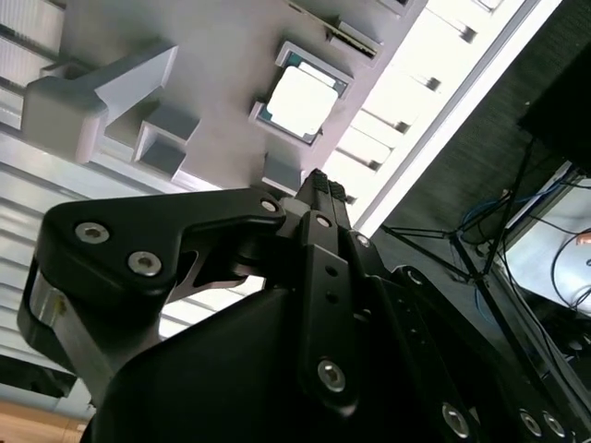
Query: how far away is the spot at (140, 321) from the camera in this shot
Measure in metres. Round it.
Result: 0.07 metres
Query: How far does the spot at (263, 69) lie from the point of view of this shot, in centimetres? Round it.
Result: 27 centimetres
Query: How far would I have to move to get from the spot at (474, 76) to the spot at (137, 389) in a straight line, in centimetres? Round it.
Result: 31 centimetres
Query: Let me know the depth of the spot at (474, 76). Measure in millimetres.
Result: 279 millimetres
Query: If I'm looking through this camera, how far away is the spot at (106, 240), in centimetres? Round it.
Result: 7 centimetres
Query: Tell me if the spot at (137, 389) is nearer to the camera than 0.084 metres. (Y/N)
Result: Y
